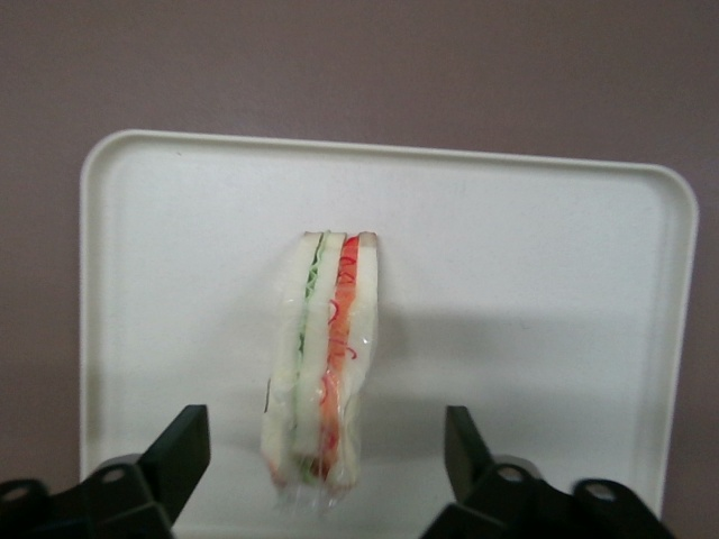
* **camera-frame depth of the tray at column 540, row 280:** 28.2 cm
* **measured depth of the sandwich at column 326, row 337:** 20.9 cm
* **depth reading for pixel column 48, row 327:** 27.9 cm
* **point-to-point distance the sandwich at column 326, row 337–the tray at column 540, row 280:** 15.4 cm
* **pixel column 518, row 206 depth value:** 27.8 cm
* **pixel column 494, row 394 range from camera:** 28.8 cm
